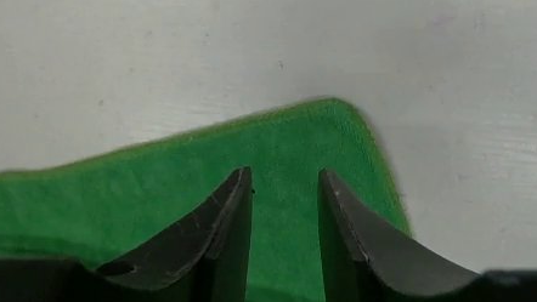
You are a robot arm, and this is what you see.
Q1. Determine the axial distance between the fingertips and the green towel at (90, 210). Give it in millimetres. Just the number.
A1. 53

Q2. Which side of the fingers is the green towel on, and how far over? Give it in millimetres. Just the number. Use signs: + is right.
A2. -112

